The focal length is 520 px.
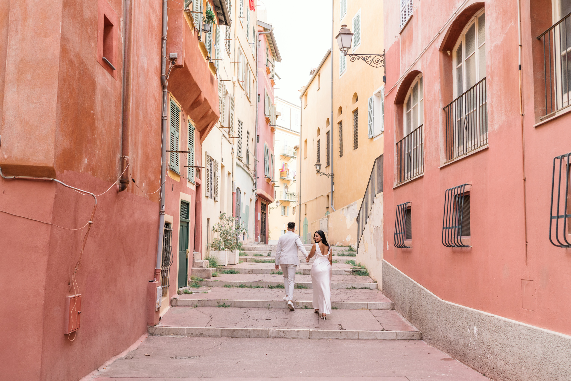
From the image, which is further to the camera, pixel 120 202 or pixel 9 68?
pixel 120 202

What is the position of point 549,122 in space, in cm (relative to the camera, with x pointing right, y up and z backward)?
(277, 71, -545)

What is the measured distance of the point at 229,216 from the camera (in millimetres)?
19226

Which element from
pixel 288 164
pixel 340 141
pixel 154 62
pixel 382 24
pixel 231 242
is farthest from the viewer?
pixel 288 164

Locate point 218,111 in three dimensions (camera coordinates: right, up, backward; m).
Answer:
(-1.91, 2.26, -14.85)

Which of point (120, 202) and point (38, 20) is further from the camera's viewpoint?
point (120, 202)

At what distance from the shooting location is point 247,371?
23.1 ft

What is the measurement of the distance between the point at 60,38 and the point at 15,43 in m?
0.49

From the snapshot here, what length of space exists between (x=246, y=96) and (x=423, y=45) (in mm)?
14825

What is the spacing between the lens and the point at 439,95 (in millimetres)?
9051

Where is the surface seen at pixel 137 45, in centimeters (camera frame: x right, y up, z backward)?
(-231, 226, -809)

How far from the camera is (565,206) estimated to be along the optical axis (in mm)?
5030

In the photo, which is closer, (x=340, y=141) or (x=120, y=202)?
(x=120, y=202)

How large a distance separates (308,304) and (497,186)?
19.8 feet

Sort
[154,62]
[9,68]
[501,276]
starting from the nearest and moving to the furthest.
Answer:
[9,68] < [501,276] < [154,62]

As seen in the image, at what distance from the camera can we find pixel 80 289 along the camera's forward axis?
6.12m

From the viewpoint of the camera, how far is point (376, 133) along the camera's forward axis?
20187 millimetres

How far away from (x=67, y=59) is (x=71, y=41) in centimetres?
25

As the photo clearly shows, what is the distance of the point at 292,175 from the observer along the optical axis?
55.8 meters

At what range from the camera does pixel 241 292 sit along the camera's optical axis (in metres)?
12.8

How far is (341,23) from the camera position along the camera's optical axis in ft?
84.8

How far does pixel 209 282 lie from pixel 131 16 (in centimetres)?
782

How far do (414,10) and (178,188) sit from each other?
20.8 feet
